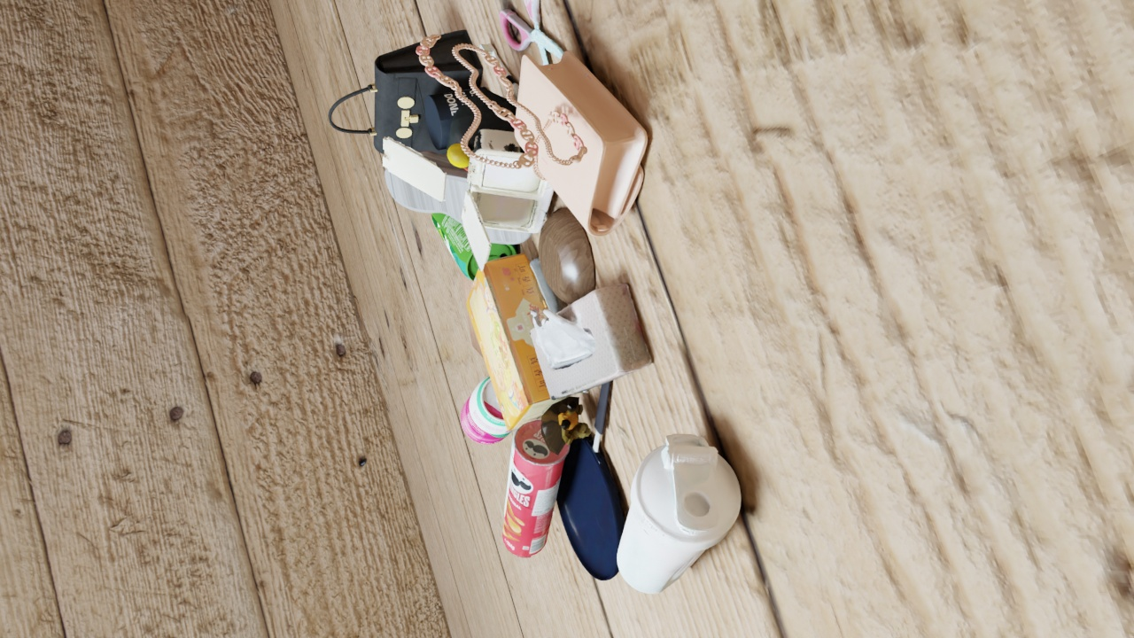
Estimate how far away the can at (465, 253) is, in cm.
115.1
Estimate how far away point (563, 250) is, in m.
0.92
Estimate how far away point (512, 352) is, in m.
1.03
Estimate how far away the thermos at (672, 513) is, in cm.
77.0
